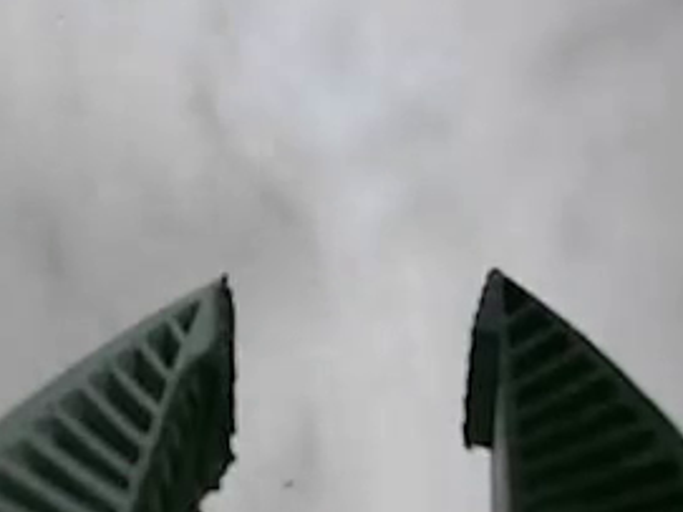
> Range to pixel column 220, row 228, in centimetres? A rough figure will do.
I'd estimate 15 cm.
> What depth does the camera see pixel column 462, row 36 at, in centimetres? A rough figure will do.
The depth is 14 cm.
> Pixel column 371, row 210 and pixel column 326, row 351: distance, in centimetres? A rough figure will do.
About 2 cm.
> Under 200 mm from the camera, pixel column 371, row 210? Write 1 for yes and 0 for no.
1
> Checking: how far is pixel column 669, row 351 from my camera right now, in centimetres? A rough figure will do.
15 cm.
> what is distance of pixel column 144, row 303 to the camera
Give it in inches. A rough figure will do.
Pixel column 144, row 303 sits about 6 in away.
